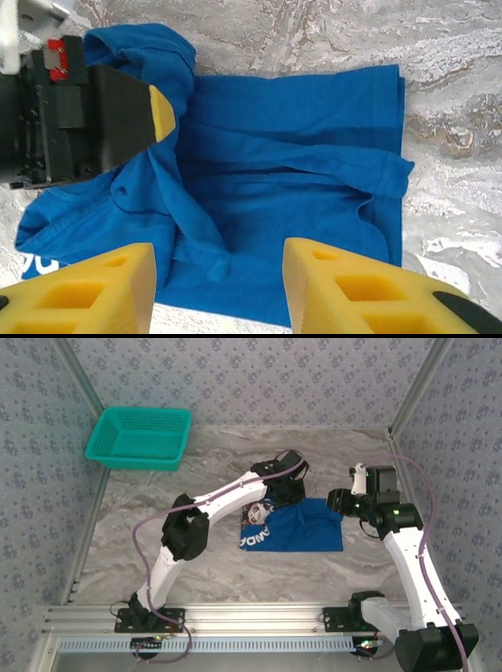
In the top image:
from the fingertips, is the t-shirt located at column 286, row 151 under 9.8cm away
(yes/no)
no
